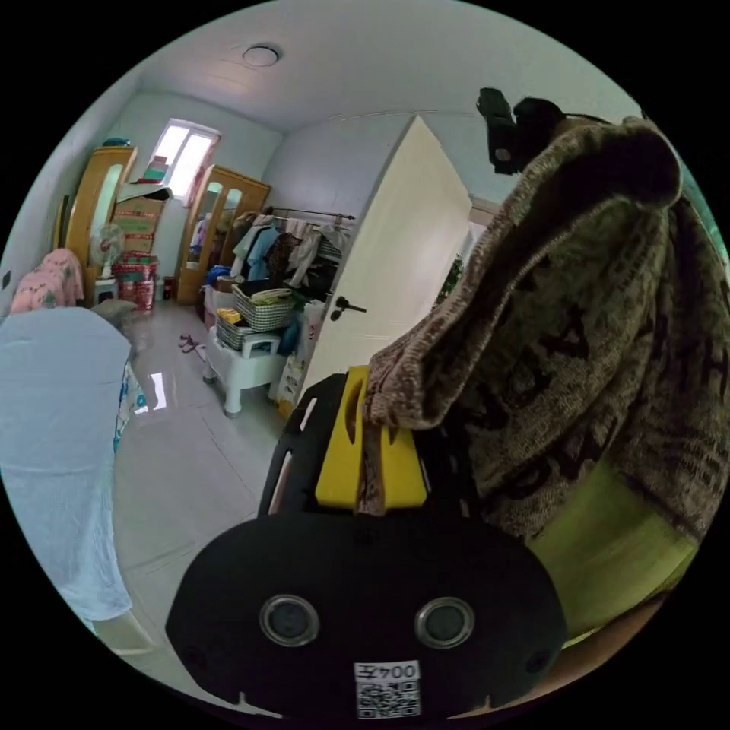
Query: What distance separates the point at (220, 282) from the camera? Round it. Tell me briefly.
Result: In this image, the depth of the point at (220, 282) is roughly 8 feet.
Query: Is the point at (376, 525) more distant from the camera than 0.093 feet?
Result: Yes.
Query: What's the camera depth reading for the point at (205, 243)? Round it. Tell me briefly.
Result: The point at (205, 243) sits 9 feet from the camera.
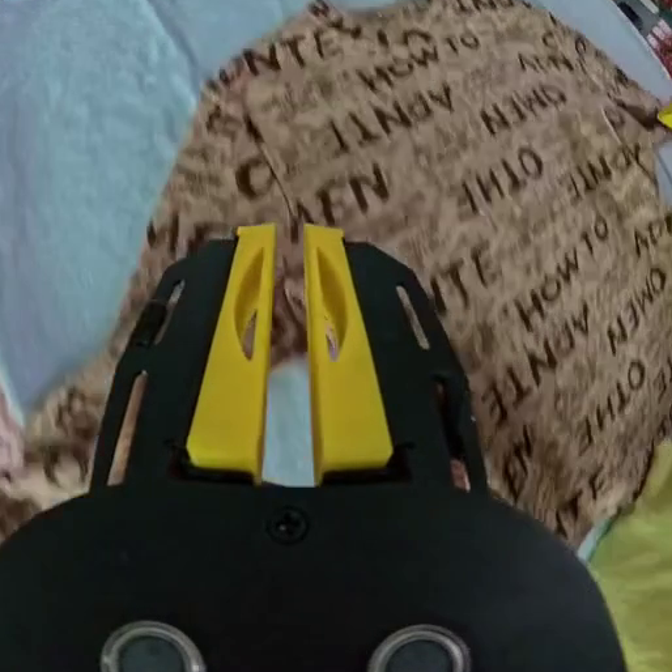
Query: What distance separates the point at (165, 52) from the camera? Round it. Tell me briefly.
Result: In this image, the depth of the point at (165, 52) is roughly 1 foot.
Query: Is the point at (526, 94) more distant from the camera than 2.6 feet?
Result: No.
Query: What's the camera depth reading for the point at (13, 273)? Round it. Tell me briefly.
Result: The point at (13, 273) sits 1 foot from the camera.
